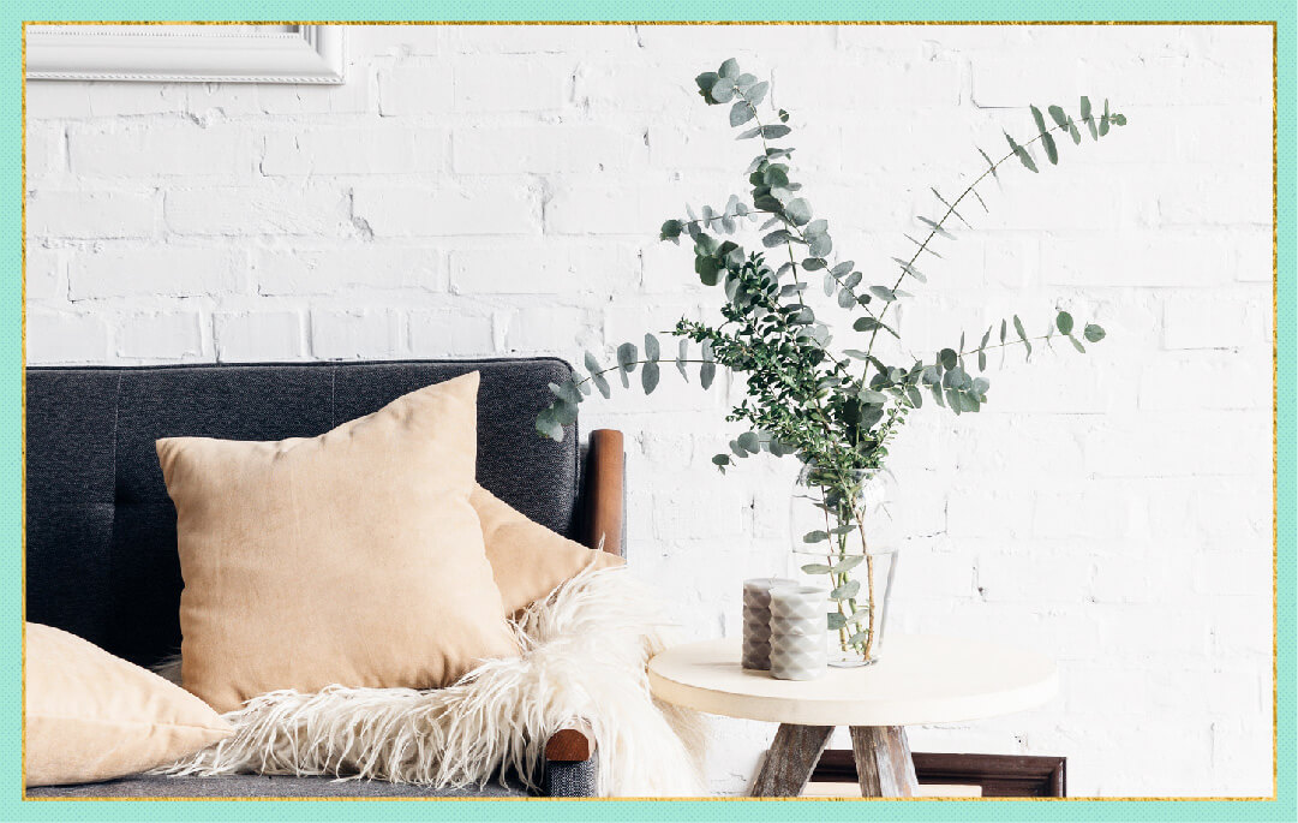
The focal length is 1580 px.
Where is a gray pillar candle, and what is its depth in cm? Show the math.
Pixel: (799, 632)
Endpoints: (797, 679), (799, 585)
Apparent size = √((799 - 797)² + (679 - 585)²) = 94 px
Actual size ≈ 10.9 cm
Depth = focal length · actual size / apparent size = 1580 · 10.9 / 94 = 183.2 cm
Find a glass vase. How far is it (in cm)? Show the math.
Pixel: (847, 553)
Endpoints: (836, 470), (862, 665)
Apparent size = √((862 - 836)² + (665 - 470)²) = 197 px
Actual size ≈ 23.6 cm
Depth = focal length · actual size / apparent size = 1580 · 23.6 / 197 = 189.3 cm
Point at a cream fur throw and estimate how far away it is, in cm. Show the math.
Pixel: (494, 709)
Endpoints: (162, 771), (700, 716)
Apparent size = √((700 - 162)² + (771 - 716)²) = 541 px
Actual size ≈ 61.5 cm
Depth = focal length · actual size / apparent size = 1580 · 61.5 / 541 = 179.6 cm
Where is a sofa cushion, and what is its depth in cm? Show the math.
Pixel: (259, 401)
Endpoints: (27, 514), (567, 374)
Apparent size = √((567 - 27)² + (514 - 374)²) = 558 px
Actual size ≈ 77.3 cm
Depth = focal length · actual size / apparent size = 1580 · 77.3 / 558 = 218.9 cm
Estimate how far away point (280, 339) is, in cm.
240.5
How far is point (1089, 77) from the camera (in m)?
2.328
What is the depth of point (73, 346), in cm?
241.7
